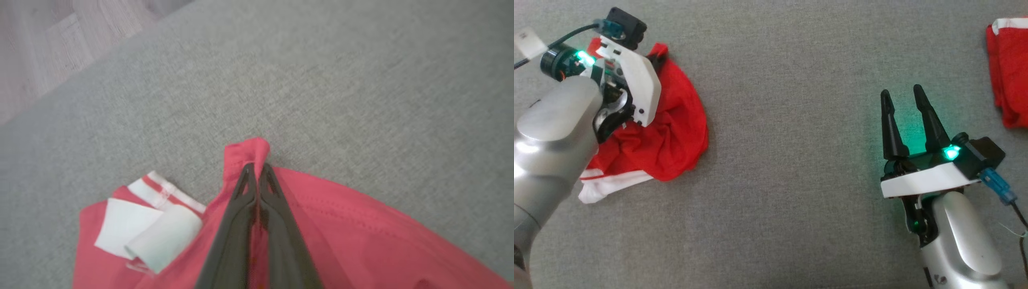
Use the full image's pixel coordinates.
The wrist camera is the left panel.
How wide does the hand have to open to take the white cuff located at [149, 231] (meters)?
Around 0.021 m, I'd say.
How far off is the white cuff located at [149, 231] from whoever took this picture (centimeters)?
9.8 cm or so.
